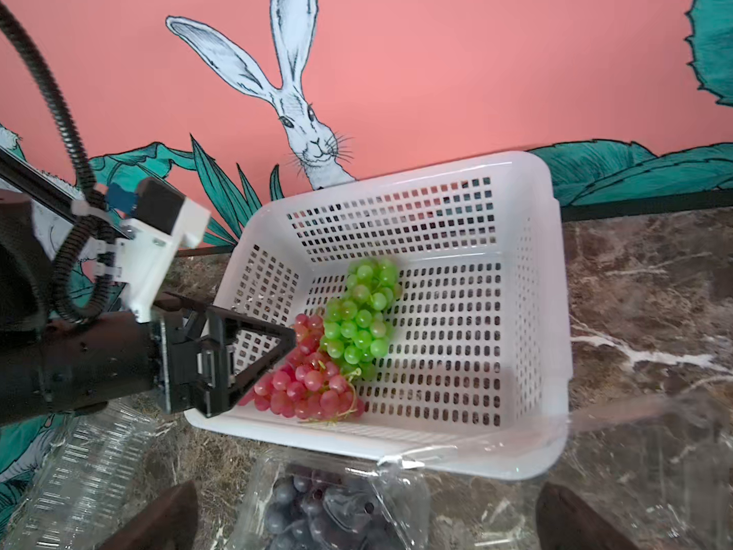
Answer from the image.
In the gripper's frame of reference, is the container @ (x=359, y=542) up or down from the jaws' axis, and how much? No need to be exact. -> Down by 7 inches.
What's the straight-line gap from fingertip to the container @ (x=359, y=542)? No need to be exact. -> About 8 inches.
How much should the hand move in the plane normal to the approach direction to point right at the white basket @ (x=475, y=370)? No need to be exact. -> Right by 4 inches, down by 5 inches.
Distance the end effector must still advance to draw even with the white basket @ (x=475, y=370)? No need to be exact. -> About 9 inches.
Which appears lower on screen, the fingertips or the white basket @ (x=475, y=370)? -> The fingertips.
